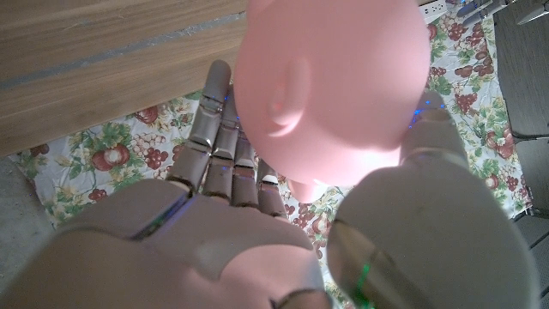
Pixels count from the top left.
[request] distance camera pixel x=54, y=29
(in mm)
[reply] 239 millimetres
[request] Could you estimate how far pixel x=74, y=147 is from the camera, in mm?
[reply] 530 millimetres
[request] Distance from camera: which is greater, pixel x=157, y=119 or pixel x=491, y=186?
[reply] pixel x=491, y=186
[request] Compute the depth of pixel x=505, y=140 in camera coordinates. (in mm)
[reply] 780 millimetres
